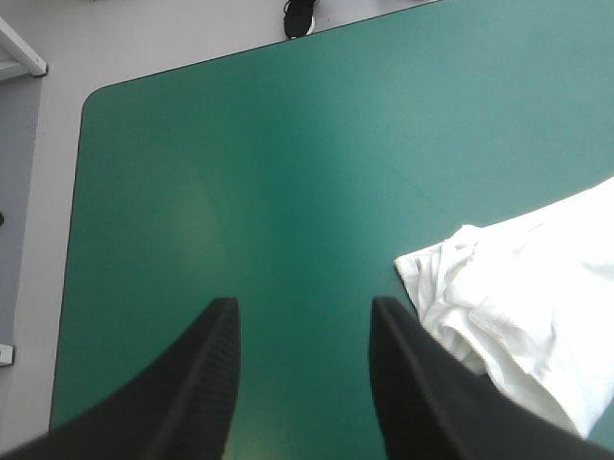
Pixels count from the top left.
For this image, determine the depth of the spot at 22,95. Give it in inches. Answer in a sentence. It's about 79 inches away.
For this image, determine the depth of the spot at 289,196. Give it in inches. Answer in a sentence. It's about 20 inches away.
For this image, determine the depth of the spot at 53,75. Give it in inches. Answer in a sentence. It's about 80 inches away.
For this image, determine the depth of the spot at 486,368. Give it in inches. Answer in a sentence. It's about 16 inches away.
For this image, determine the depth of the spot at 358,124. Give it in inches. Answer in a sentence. It's about 21 inches away.
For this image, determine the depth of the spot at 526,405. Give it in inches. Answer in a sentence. It's about 15 inches away.
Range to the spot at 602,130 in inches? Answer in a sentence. The camera is 19 inches from the spot at 602,130.
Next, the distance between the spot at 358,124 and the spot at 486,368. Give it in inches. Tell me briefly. About 11 inches.
